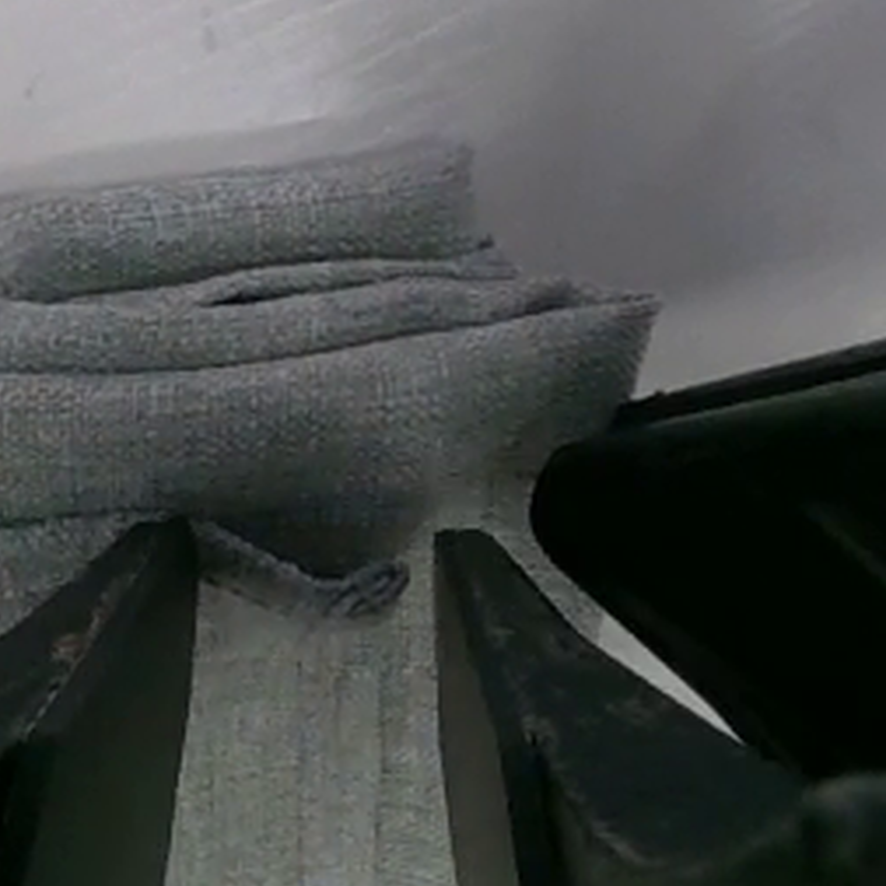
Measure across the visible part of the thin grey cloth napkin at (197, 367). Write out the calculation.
Actual span ≈ 4.8 cm
Edges: (158, 183), (245, 590)
Span in pixels = √((245 − 158)² + (590 − 183)²) = 416 px
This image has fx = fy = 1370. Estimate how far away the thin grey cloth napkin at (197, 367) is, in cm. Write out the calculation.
Distance = focal length × actual span ÷ span in pixels = 1370 × 4.8 ÷ 416 = 15.8 cm
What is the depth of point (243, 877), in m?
0.189
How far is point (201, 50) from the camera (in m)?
0.153
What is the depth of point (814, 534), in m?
0.118
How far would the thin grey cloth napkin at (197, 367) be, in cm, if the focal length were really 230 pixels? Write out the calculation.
Distance = focal length × actual span ÷ span in pixels = 230 × 4.8 ÷ 416 = 2.7 cm
